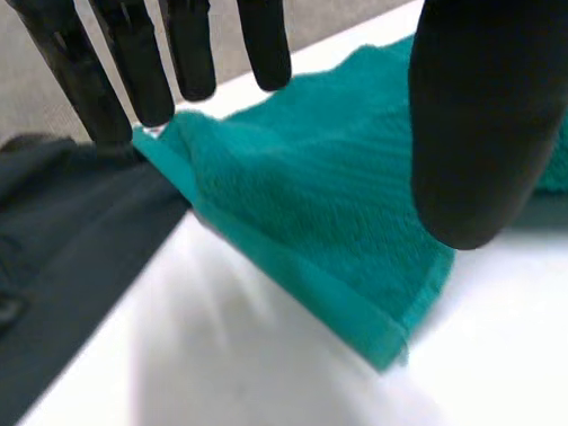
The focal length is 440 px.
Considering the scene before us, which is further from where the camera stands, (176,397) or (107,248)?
(107,248)

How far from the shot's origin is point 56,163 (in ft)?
1.151

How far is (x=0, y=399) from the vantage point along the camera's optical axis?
21.3 cm

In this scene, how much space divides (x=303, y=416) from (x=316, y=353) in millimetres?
29

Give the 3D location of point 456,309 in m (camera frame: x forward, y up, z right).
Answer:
(0.188, -0.040, 0.072)

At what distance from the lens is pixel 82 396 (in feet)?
0.684

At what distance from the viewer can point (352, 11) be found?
2.403 feet

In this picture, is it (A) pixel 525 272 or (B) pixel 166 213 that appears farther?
(B) pixel 166 213

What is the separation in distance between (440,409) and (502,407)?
0.77 inches

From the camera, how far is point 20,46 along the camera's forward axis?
0.577 meters

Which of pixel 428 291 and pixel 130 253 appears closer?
pixel 428 291

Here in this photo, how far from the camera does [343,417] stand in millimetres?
163

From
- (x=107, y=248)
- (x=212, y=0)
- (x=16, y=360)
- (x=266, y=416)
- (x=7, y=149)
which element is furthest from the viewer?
(x=212, y=0)

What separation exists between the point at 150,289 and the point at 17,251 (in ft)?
0.347

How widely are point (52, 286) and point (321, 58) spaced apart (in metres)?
0.484

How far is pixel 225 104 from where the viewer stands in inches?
22.70

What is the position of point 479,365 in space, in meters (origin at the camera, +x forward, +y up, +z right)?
(0.165, -0.055, 0.071)

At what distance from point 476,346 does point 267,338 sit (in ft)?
0.285

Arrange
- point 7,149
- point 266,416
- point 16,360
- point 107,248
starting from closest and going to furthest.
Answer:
point 266,416 < point 16,360 < point 107,248 < point 7,149

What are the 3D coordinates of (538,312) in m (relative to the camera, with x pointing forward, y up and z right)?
(0.176, -0.038, 0.098)

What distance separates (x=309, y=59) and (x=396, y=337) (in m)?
0.538

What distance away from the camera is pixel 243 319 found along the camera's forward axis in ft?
0.721

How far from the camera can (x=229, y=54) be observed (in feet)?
2.252
